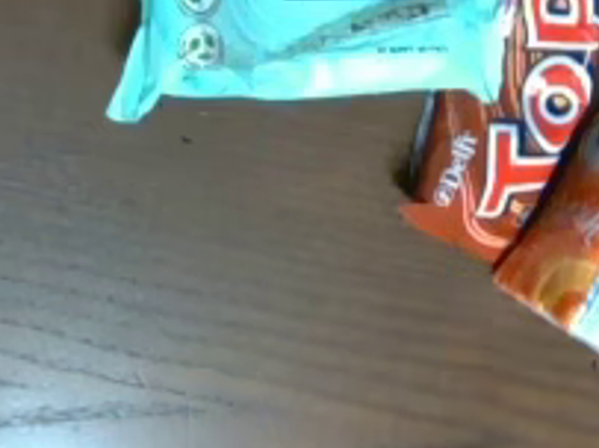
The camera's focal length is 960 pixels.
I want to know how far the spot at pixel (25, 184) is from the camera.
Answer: 29.4 cm
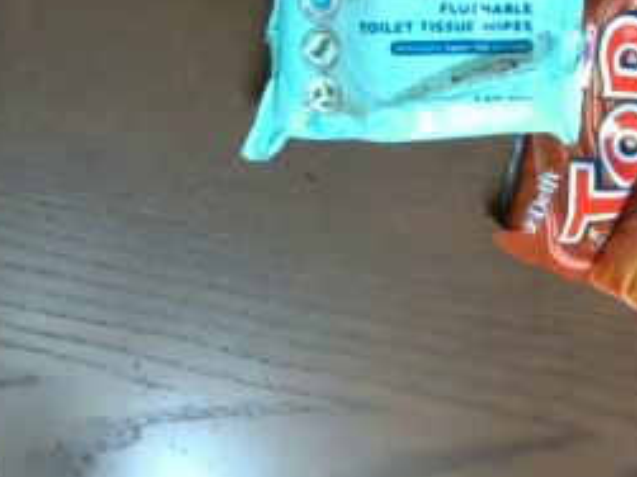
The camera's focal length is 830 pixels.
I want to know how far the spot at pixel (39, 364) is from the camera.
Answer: 30.9 cm
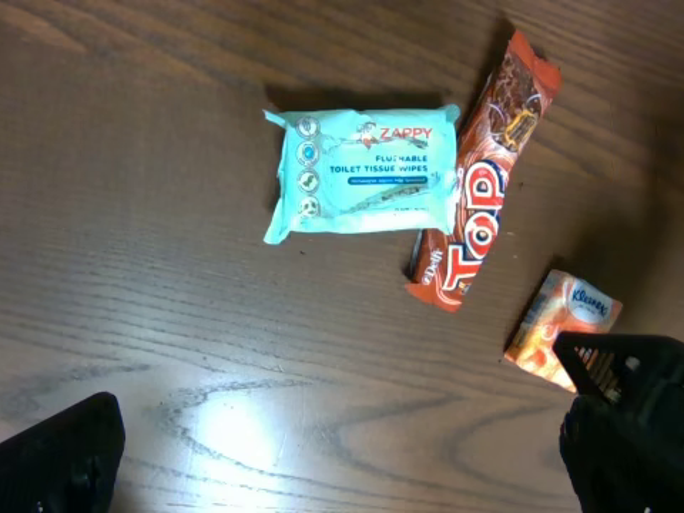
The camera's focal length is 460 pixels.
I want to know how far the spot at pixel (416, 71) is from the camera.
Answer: 30.1 cm
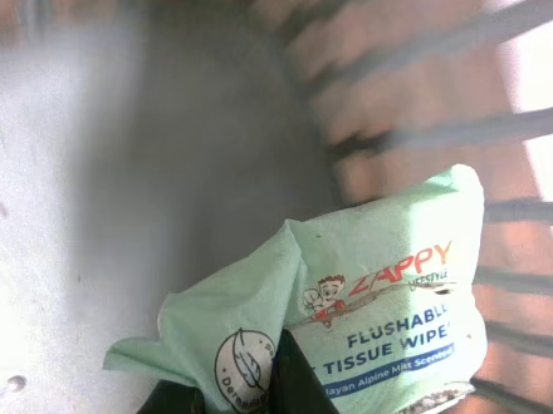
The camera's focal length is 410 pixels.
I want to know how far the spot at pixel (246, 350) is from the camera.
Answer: 7.2 cm
